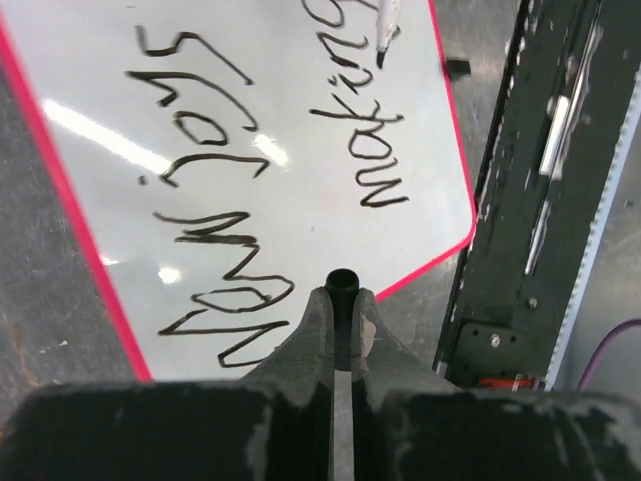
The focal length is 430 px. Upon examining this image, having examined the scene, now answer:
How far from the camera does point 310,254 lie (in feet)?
0.91

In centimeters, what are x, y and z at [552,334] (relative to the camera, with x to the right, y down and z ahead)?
(24.0, 9.7, 43.0)

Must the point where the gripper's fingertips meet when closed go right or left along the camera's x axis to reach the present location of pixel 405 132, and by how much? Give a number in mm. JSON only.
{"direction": "right", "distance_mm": 57}

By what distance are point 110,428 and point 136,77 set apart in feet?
0.71

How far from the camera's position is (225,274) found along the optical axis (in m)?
0.24

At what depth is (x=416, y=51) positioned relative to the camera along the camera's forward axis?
335 mm

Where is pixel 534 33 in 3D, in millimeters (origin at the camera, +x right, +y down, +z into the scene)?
(190, -184, 370)

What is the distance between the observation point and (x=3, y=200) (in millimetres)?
423

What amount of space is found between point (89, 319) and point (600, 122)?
530mm

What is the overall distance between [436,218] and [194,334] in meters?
0.21

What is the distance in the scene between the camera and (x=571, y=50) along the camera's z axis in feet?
1.22

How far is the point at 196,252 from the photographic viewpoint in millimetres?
234

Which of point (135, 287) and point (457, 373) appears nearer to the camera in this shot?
point (135, 287)

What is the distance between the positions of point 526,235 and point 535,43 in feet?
0.58

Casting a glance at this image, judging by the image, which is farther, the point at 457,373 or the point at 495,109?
the point at 457,373

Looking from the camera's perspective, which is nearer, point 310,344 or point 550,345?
point 310,344

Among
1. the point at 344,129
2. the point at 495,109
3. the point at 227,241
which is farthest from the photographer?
the point at 495,109

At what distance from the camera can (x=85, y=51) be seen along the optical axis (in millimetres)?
203

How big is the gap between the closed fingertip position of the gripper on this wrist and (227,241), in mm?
114

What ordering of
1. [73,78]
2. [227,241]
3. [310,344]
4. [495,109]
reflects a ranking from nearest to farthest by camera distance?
[310,344] < [73,78] < [227,241] < [495,109]

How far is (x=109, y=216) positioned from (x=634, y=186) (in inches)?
17.47

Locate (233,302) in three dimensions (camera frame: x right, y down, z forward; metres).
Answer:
(-0.048, 0.035, 0.246)

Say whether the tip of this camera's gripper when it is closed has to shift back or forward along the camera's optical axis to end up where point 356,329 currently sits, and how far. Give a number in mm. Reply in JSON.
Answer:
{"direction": "back", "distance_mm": 46}

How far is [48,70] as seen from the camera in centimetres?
19.5

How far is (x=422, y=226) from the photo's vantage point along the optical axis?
0.34 m

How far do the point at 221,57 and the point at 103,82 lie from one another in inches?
2.50

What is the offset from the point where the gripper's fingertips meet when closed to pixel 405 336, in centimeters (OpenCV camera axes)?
(7.9, 8.0, 29.2)
